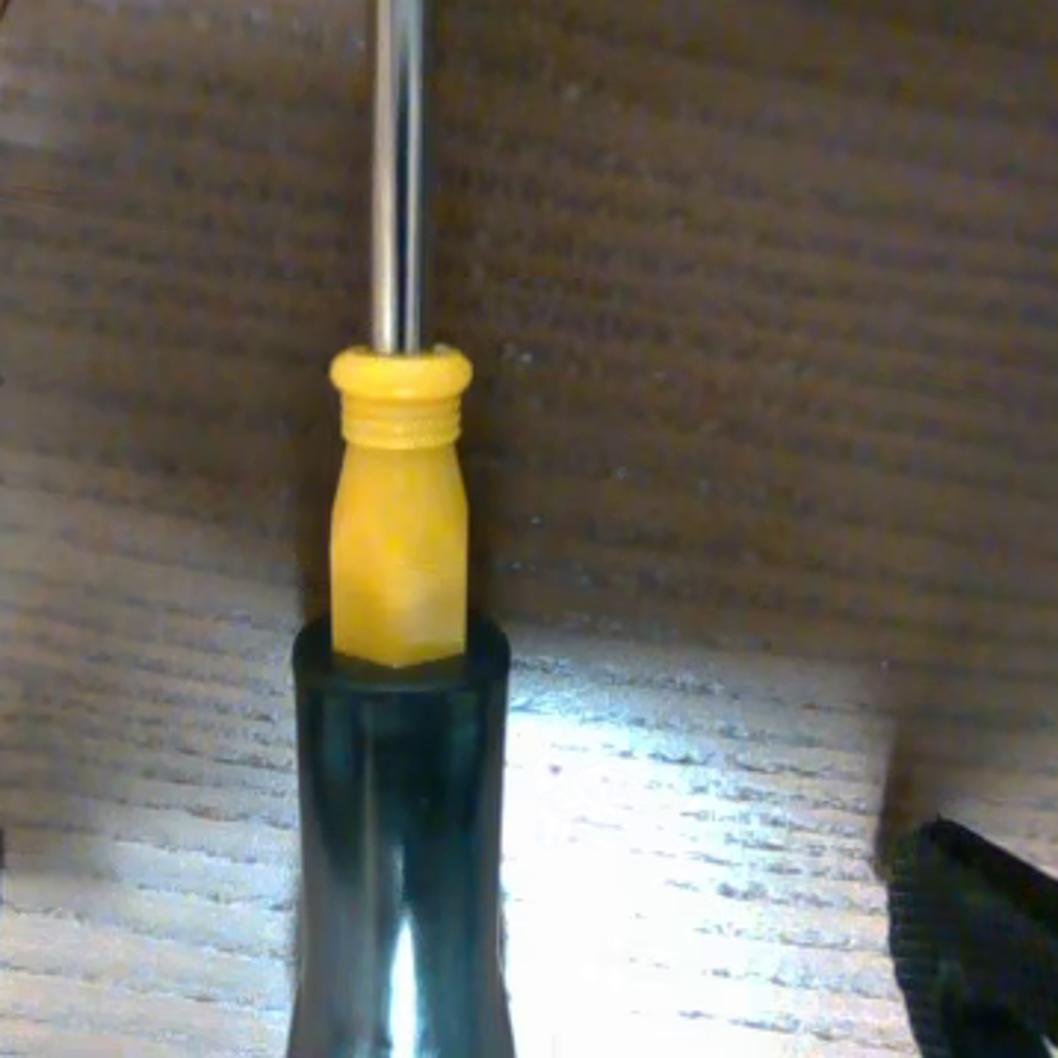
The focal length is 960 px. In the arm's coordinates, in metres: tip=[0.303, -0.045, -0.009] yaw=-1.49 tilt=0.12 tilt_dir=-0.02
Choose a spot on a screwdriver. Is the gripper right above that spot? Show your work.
Screwdriver: pixel (403, 660)
Going straight down, the gripper lands at: (437, 867)
Gap right in the picture ~ -0.003 m
Gap up in the picture ~ 0.028 m
Picture right, in the arm's axes = (cos(yaw), sin(yaw)) = (cos(-1.49), sin(-1.49)) = (0.081, -0.997)
Picture up, in the arm's axes = (-sin(yaw), cos(yaw)) = (0.997, 0.081)
Move = gap right * picture right + gap up * picture up = -0.003 * (0.081, -0.997) + 0.028 * (0.997, 0.081) = (0.028, 0.005) m
Goal = tip + move = (0.303, -0.045) + (0.028, 0.005) = (0.331, -0.040) m
Distance to move = sqrt(0.028**2 + 0.005**2) = 0.028 m
Lined up (within 0.02 m)? 0.028 >= 0.02, so no
